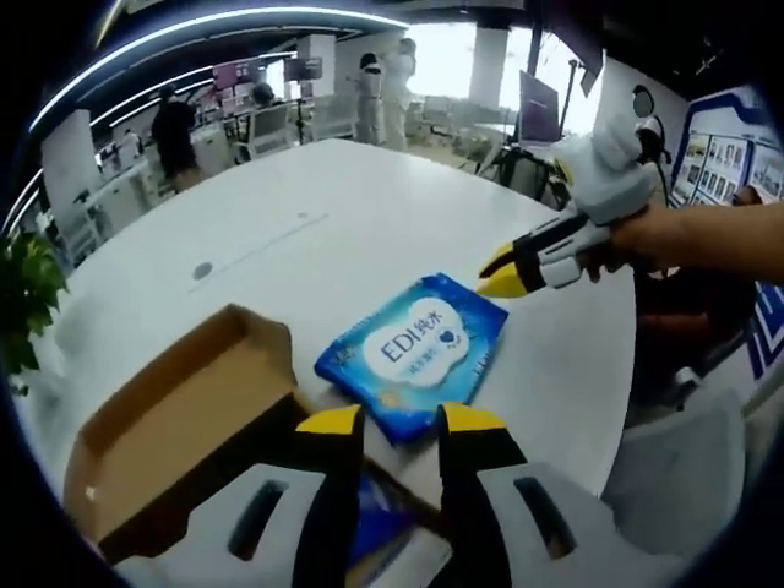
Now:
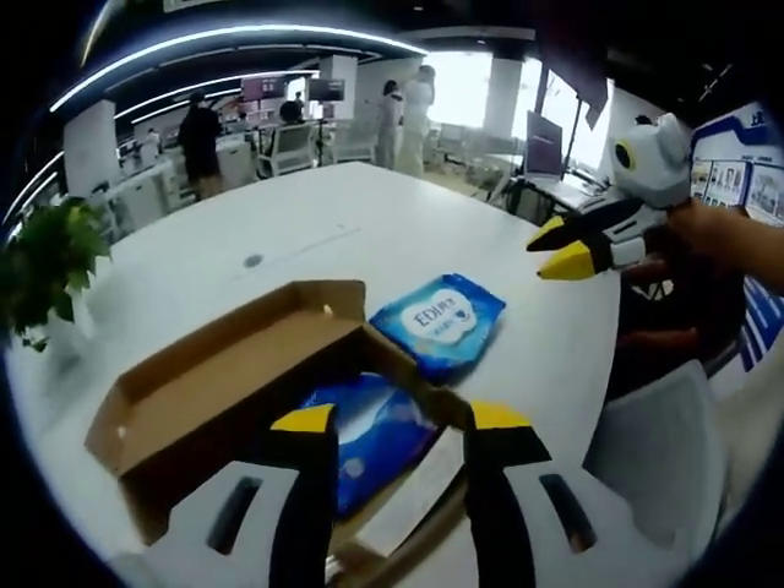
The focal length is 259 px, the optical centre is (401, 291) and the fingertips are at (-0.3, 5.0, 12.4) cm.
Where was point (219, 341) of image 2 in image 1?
[164, 383]
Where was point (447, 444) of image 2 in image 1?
[422, 546]
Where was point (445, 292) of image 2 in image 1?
[427, 302]
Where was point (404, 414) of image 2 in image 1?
[367, 502]
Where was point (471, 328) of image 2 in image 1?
[461, 357]
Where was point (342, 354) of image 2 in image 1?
[274, 427]
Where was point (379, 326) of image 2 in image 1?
[330, 370]
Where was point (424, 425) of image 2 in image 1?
[391, 510]
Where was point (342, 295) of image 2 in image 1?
[269, 338]
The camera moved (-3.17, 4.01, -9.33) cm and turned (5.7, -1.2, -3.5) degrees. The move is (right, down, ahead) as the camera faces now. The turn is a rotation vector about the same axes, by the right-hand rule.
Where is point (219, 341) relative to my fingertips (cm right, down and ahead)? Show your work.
Same point in image 1: (164, 383)
Lens distortion: too large to triangulate
Depth ≈ 26.0 cm
Right of the camera ≈ -22.6 cm
Down from the camera ≈ 6.1 cm
Offset = (right, down, depth) - fingertips = (-22.6, 6.1, 26.0) - (-0.3, 5.0, 12.4) = (-22.3, 1.1, 13.6) cm
Would closing now pinch that exact spot? no
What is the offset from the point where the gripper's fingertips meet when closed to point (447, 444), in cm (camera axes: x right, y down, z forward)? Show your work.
Same point in image 1: (422, 546)
Lens distortion: too large to triangulate
Depth ≈ 17.1 cm
Right of the camera ≈ 3.5 cm
Down from the camera ≈ 11.6 cm
Offset = (right, down, depth) - fingertips = (3.5, 11.6, 17.1) - (-0.3, 5.0, 12.4) = (3.8, 6.6, 4.7) cm
Would closing now pinch that exact spot? no
